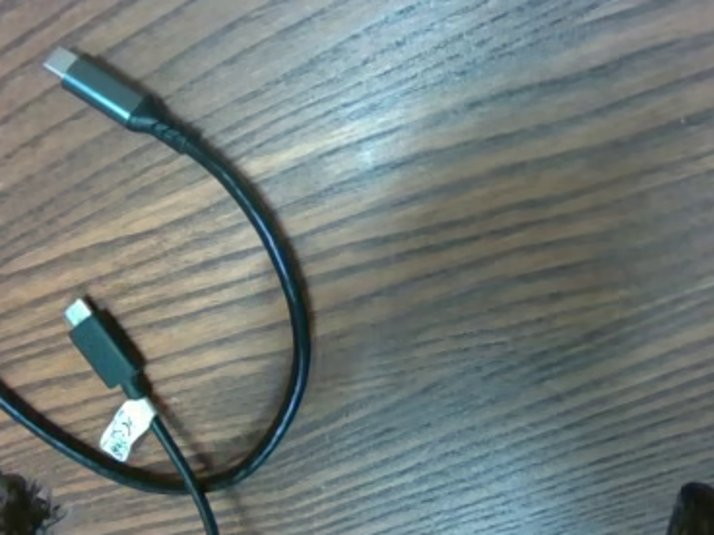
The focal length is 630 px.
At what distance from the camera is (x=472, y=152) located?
0.159 metres

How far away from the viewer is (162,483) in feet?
0.632

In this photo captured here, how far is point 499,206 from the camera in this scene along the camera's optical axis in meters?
0.160

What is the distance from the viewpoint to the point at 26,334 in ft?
0.631

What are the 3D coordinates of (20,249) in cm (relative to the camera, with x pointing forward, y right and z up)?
(18.7, -9.9, 0.5)

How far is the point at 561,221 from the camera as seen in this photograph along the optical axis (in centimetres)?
15.8

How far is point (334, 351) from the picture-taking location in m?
0.176

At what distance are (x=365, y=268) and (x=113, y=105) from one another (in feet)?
0.258

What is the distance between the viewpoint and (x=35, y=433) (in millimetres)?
196

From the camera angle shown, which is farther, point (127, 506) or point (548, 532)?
point (127, 506)

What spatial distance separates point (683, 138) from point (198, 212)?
125 mm

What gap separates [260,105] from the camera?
16.6 centimetres

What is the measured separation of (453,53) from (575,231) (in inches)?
2.12

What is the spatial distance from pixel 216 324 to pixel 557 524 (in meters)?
0.112

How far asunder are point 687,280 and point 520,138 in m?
0.055

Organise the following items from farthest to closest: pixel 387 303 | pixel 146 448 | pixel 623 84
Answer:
pixel 146 448, pixel 387 303, pixel 623 84

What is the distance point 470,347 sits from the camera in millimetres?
169

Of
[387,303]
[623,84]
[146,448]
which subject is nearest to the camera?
[623,84]

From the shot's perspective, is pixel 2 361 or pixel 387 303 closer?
pixel 387 303

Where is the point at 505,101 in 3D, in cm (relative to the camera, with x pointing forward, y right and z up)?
(15.5, 3.7, 4.1)

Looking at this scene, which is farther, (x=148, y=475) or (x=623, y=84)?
(x=148, y=475)

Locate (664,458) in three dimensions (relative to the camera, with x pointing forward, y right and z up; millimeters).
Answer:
(165, 82, -51)

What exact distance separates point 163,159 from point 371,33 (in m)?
0.065
